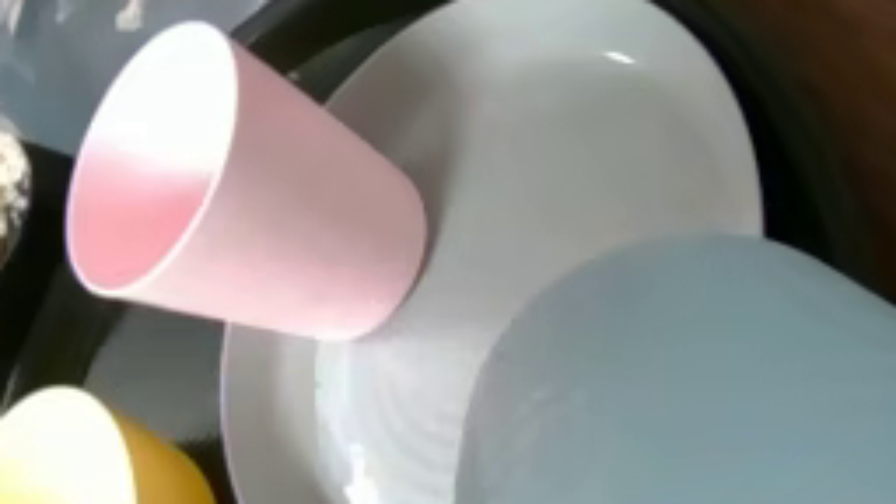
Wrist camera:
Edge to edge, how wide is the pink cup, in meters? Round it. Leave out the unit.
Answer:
0.07
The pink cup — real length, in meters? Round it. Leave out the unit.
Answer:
0.10
